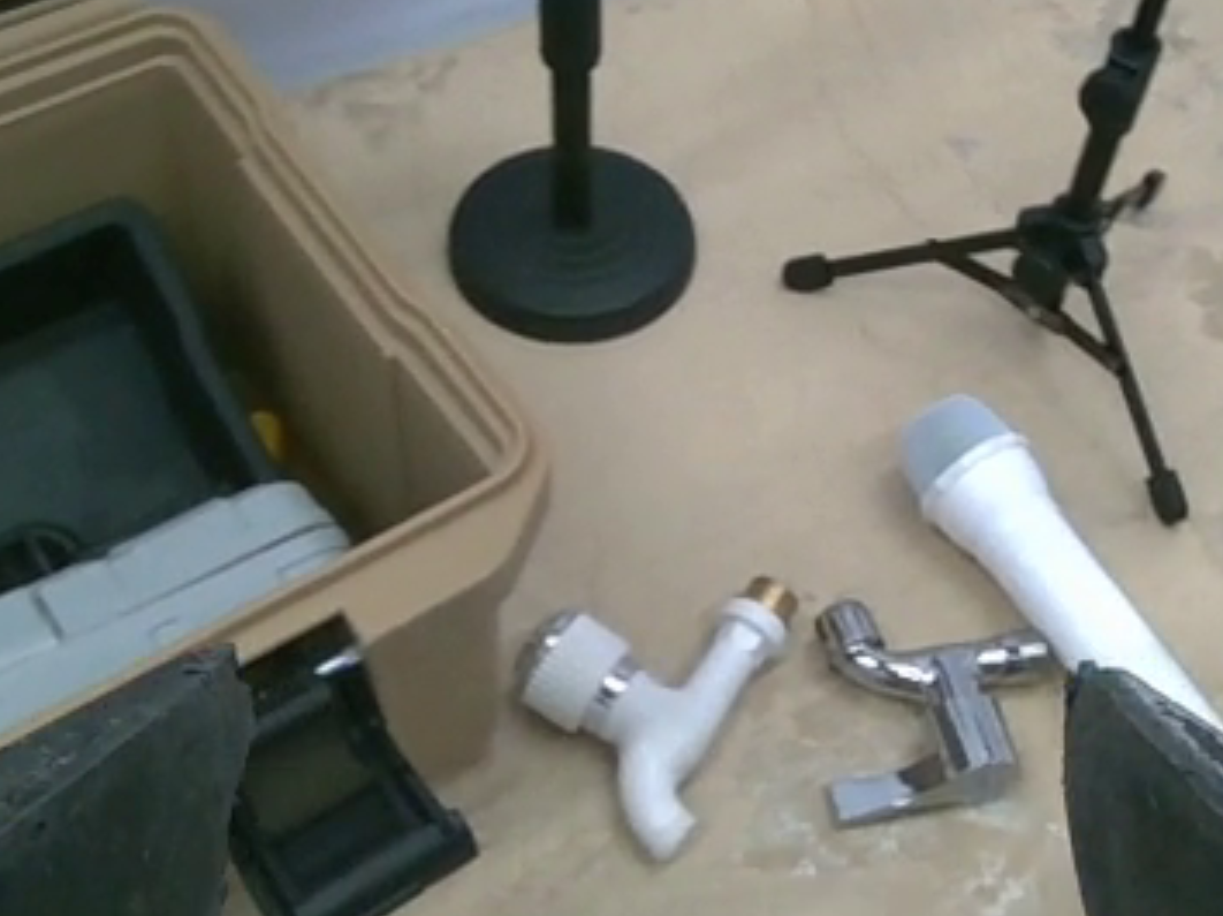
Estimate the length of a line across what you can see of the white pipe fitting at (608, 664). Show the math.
True size ≈ 7.1 cm
Endpoints: (541, 631), (723, 723)
Size in pixels = √((723 − 541)² + (723 − 631)²) = 204 px
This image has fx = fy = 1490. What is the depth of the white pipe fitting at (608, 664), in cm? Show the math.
Distance from the camera = focal length × true size / size in pixels = 1490 × 7.1 / 204 = 51.9 cm
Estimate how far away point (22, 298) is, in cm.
49.1
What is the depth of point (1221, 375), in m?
0.658
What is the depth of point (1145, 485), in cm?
61.9
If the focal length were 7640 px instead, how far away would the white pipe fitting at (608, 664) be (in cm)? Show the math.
Distance from the camera = focal length × true size / size in pixels = 7640 × 7.1 / 204 = 265.9 cm
